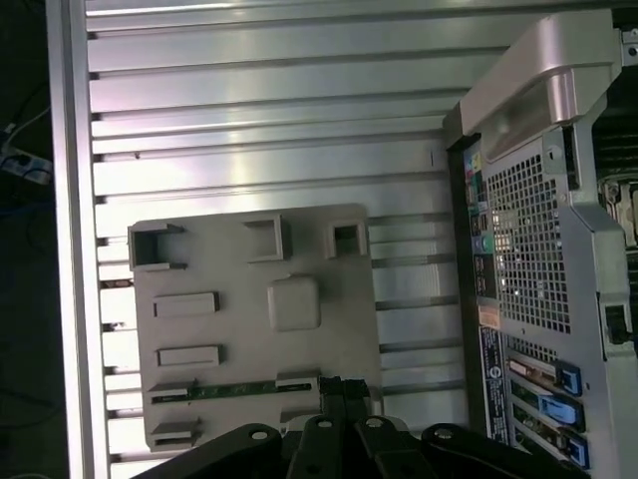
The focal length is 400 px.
How far does the grey holder tray near [220, 261] sit from point [427, 248] (millimeters)? No need to be exact. Say it as you would aloud.

one hundred ninety-two millimetres

From where this photo was taken, how far away is point [114, 102] (millimeters)? No need to be exact. Say it as you would aloud.

three hundred seventy-three millimetres

Guess how far the grey holder tray near [220, 261] is from the lens. Use millimeters. No need to be exact. Say it as you would aloud.

three hundred sixty millimetres

If I drew a straight line from point [374, 85] to the ribbed counter near [250, 120], how long would it be (millimeters)? No need to be exact. Say it as you would aloud.

one hundred twenty-three millimetres

I need to know: is the ribbed counter near [250, 120] over 500 millimetres from the camera?

no

